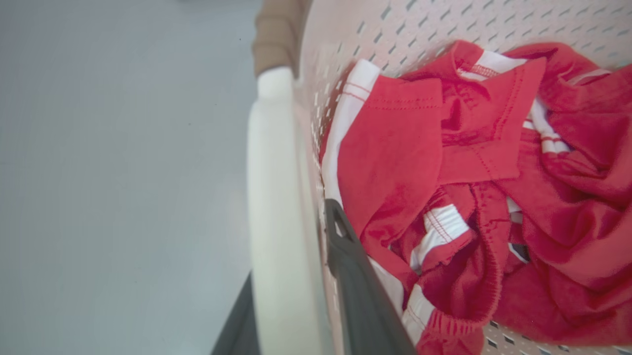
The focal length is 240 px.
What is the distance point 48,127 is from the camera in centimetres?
23.3
